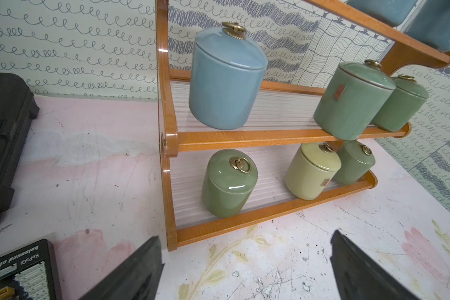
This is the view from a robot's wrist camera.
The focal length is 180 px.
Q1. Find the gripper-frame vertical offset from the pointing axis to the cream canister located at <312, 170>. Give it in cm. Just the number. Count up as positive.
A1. -8.5

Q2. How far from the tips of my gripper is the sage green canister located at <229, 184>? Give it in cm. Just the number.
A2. 13.8

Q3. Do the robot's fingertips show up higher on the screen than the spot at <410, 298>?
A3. yes

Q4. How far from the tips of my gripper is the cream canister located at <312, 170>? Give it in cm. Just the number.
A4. 24.0

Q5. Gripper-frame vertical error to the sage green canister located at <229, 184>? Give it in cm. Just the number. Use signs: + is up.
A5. -5.8

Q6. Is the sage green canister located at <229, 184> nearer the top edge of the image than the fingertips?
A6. yes

